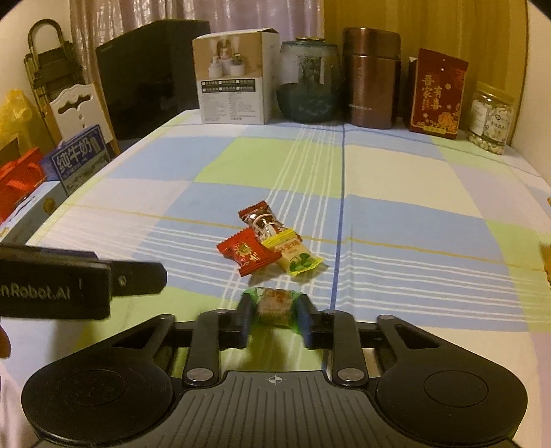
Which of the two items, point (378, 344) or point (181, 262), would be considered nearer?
point (378, 344)

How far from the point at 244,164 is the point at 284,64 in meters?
0.239

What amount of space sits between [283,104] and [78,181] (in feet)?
2.163

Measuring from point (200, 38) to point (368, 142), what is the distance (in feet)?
1.177

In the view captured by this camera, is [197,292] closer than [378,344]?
No

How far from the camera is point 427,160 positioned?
1.092 feet

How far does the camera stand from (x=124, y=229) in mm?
242

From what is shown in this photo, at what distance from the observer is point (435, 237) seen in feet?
0.693

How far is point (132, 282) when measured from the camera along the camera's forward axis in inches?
4.76

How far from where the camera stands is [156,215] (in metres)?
0.256

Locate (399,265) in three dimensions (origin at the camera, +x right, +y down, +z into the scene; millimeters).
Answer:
(102, 21, 192)

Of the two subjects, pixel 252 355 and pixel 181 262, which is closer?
pixel 252 355

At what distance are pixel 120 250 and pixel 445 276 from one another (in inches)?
11.58

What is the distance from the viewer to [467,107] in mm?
403

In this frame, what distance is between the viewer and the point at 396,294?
17.2cm

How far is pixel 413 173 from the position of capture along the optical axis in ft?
0.992

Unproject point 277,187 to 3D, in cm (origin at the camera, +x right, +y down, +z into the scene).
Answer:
(0.4, -5.7, 28.5)

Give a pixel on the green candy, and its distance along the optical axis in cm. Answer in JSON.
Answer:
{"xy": [274, 305], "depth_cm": 14.1}
